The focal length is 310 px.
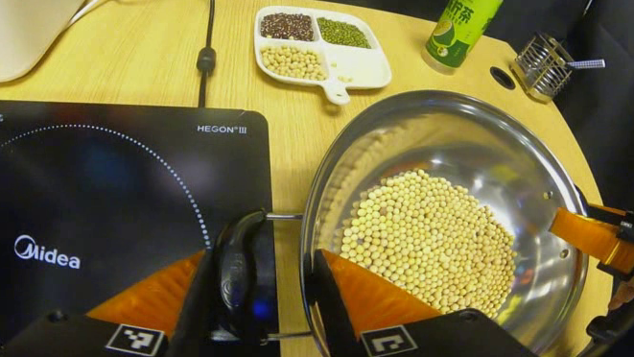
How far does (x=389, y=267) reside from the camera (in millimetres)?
225

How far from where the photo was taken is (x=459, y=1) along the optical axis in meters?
0.306

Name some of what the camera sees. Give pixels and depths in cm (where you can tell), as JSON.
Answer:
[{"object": "green bottle", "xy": [467, 11], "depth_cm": 30.7}, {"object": "white toaster", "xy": [7, 3]}, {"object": "wire rack", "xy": [542, 63]}, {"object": "black induction cooktop", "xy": [74, 200], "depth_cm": 14.1}]

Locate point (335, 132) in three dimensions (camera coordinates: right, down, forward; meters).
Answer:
(0.018, -0.049, 0.290)

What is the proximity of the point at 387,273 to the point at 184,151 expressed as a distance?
6.94 inches

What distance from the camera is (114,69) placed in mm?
255

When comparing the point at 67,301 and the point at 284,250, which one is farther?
the point at 284,250

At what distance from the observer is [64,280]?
0.119 metres

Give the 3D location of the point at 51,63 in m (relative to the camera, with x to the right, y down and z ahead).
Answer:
(-0.305, -0.137, 0.231)

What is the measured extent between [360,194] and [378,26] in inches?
13.37

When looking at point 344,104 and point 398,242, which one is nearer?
point 398,242

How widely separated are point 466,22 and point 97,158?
43.2cm

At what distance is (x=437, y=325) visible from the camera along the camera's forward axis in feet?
0.274

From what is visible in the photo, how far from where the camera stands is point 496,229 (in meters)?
0.266

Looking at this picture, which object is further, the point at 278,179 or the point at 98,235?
the point at 278,179

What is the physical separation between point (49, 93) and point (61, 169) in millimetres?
160

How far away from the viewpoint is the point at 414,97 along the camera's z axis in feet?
0.736

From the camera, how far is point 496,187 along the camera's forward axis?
27.2 cm
